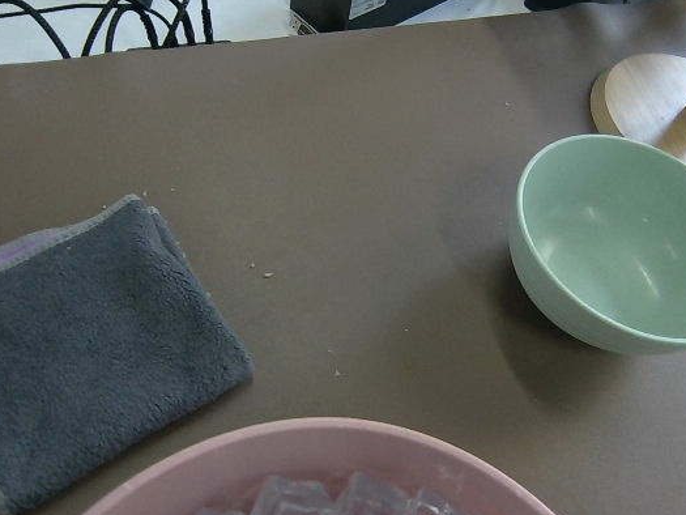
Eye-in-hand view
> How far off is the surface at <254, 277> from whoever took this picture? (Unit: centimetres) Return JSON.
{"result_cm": 33.0}
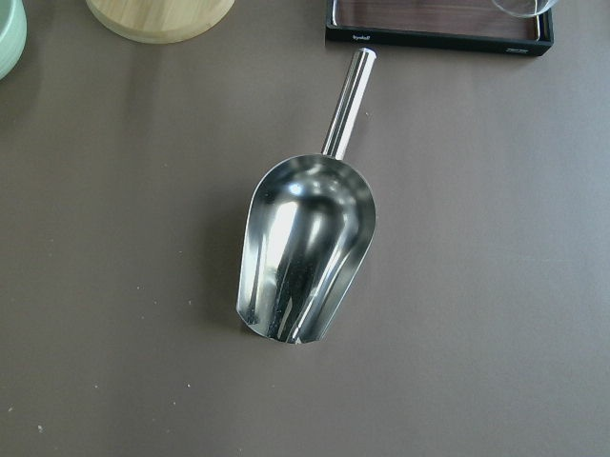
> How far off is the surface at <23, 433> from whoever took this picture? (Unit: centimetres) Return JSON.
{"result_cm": 32.6}
